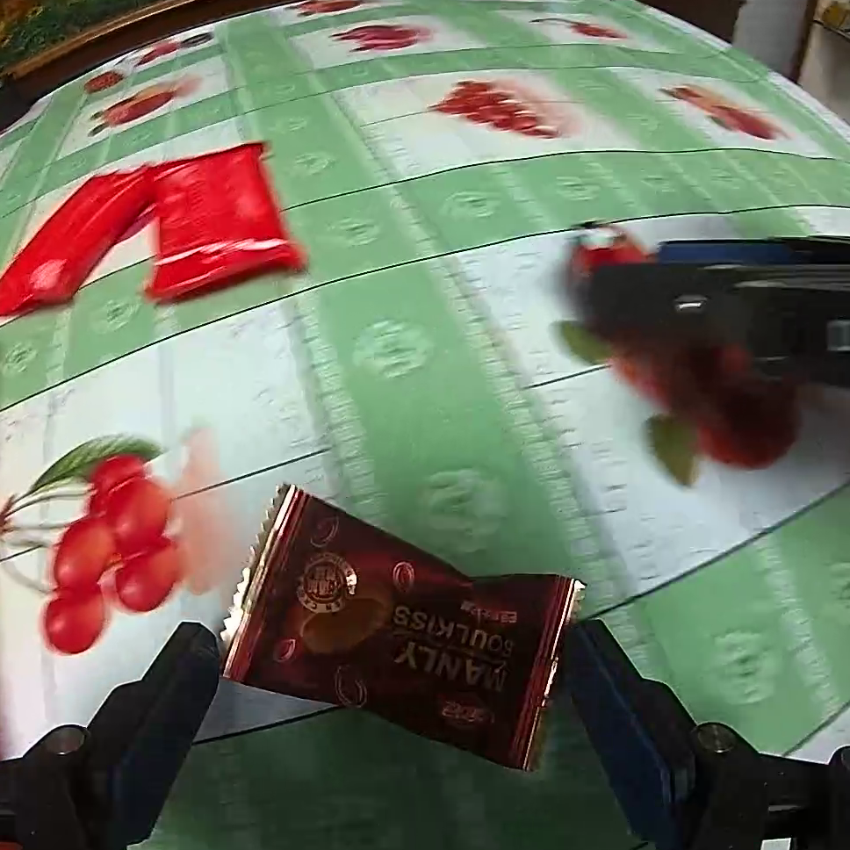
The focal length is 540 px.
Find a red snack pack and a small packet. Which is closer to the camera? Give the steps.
Red snack pack: at (340, 615), depth ≈ 11.5 cm
Small packet: at (82, 230), depth ≈ 20.2 cm
Depths: 11.5 < 20.2
Closer: red snack pack
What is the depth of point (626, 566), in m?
0.127
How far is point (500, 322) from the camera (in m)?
0.167
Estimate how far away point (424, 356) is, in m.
0.162
